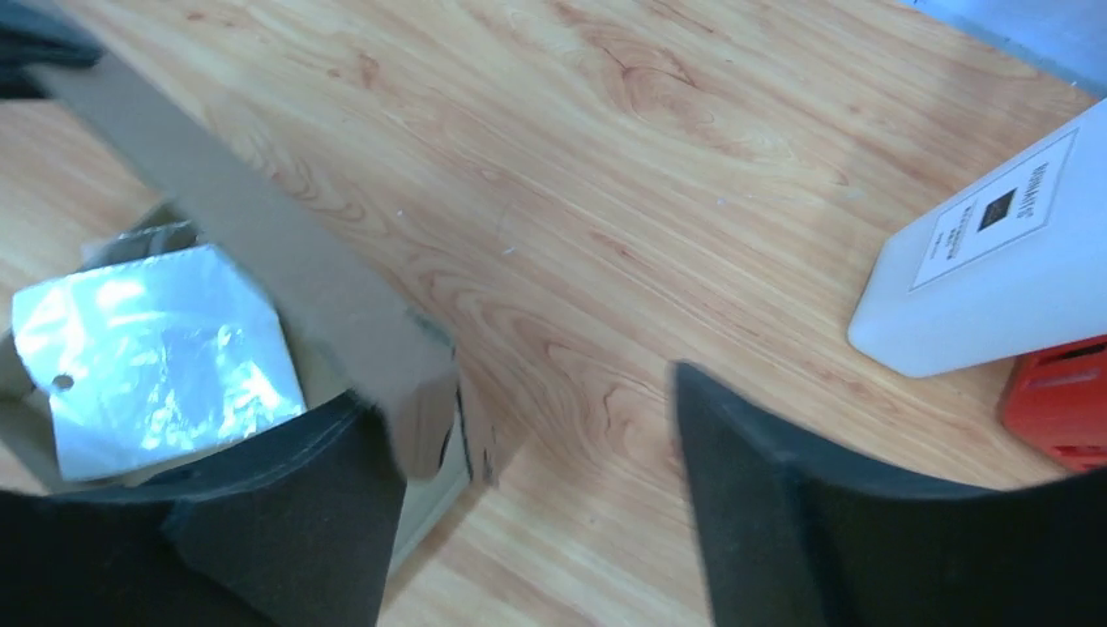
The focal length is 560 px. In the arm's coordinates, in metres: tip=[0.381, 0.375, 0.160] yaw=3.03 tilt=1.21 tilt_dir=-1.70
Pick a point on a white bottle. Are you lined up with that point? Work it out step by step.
White bottle: at (986, 290)
Where the gripper would land if lowered vertically: (524, 436)
Offset right in the image ≈ 0.179 m
Offset up in the image ≈ 0.046 m
Image right, in the arm's axes = (cos(yaw), sin(yaw)) = (cos(3.03), sin(3.03)) = (-0.994, 0.111)
Image up, in the arm's axes = (-sin(yaw), cos(yaw)) = (-0.111, -0.994)
Move = offset right × image right + offset up × image up = 0.179 × (-0.994, 0.111) + 0.046 × (-0.111, -0.994) = (-0.183, -0.026) m
New position = tip + move = (0.381, 0.375) + (-0.183, -0.026) = (0.198, 0.349) m
Distance to move = √((-0.183)² + (-0.026)²) = 0.185 m
Lined up (within 0.02 m)? 0.185 ≥ 0.02, so no
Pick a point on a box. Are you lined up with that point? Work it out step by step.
Box: at (193, 169)
Where the gripper would land if lowered vertically: (524, 436)
Offset right in the image ≈ -0.070 m
Offset up in the image ≈ 0.035 m
Image right, in the arm's axes = (cos(yaw), sin(yaw)) = (cos(3.03), sin(3.03)) = (-0.994, 0.111)
Image up, in the arm's axes = (-sin(yaw), cos(yaw)) = (-0.111, -0.994)
Move = offset right × image right + offset up × image up = -0.070 × (-0.994, 0.111) + 0.035 × (-0.111, -0.994) = (0.066, -0.043) m
New position = tip + move = (0.381, 0.375) + (0.066, -0.043) = (0.447, 0.332) m
Distance to move = √(0.066² + (-0.043)²) = 0.079 m
Lined up (within 0.02 m)? 0.079 ≥ 0.02, so no
